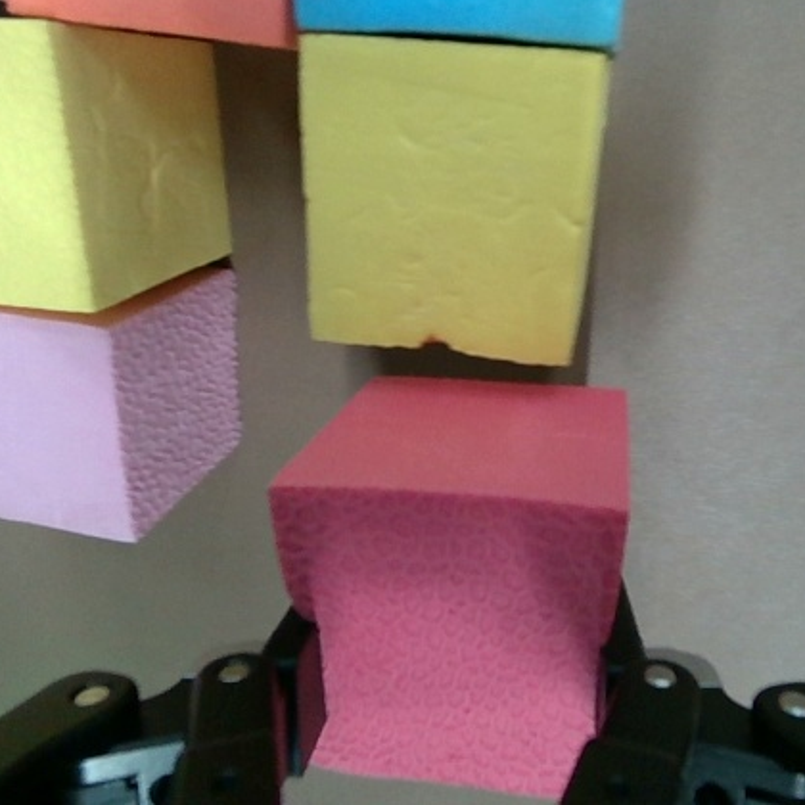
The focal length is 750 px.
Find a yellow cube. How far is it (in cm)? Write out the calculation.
Position in the image: (455, 152)
Edge pixels: (436, 340), (456, 43)
Size in the image = sqrt((456 - 436)**2 + (340 - 43)**2) = 298 px
True size ~ 5.9 cm
Depth = focal length * true size / size in the image = 750 * 5.9 / 298 = 14.8 cm
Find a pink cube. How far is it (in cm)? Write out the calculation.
Position in the image: (451, 522)
Edge pixels: (287, 576), (616, 595)
Size in the image = sqrt((616 - 287)**2 + (595 - 576)**2) = 330 px
True size ~ 5.6 cm
Depth = focal length * true size / size in the image = 750 * 5.6 / 330 = 12.7 cm
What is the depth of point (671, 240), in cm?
20.2
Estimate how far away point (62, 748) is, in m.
0.10
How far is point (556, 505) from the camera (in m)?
0.12
